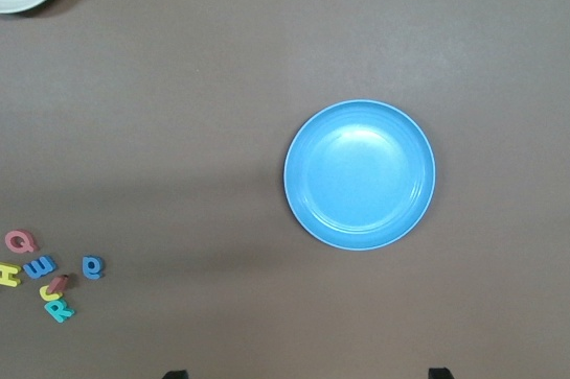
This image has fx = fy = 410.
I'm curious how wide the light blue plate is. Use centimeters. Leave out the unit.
20

